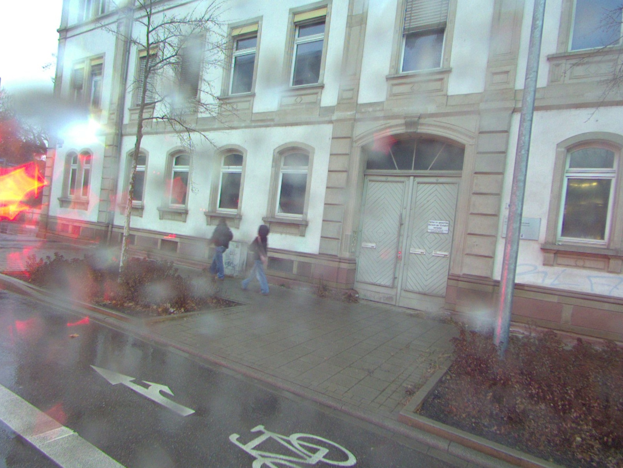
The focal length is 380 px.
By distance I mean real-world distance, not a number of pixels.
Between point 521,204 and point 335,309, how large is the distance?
4371 mm

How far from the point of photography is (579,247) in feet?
24.1

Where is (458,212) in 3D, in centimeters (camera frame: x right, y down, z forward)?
(342, -47, 900)

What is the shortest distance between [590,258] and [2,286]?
1120 centimetres

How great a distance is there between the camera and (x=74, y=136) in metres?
16.6

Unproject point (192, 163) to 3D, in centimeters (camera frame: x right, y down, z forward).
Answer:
(-406, -228, 1302)

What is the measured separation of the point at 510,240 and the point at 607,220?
5.42ft

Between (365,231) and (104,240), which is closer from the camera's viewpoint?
(365,231)

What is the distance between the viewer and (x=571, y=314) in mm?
7381

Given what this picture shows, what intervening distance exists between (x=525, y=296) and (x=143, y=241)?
1222 centimetres

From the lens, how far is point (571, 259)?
7502 mm

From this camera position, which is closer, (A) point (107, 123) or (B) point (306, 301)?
(B) point (306, 301)

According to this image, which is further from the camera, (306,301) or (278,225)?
(278,225)

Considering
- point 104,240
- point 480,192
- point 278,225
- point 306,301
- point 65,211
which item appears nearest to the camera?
point 480,192

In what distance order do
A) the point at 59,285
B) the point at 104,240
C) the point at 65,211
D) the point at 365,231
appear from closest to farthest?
the point at 59,285, the point at 365,231, the point at 104,240, the point at 65,211

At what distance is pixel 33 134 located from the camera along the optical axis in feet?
47.9

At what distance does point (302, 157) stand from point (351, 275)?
3526mm

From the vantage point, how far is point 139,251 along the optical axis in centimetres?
1407

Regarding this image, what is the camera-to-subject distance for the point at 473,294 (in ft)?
26.9

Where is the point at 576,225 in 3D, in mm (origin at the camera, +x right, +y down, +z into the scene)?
(5193, -160, 7655)

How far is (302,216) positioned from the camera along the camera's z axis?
35.7 feet

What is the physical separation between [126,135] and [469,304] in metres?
13.6

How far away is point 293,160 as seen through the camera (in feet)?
36.4
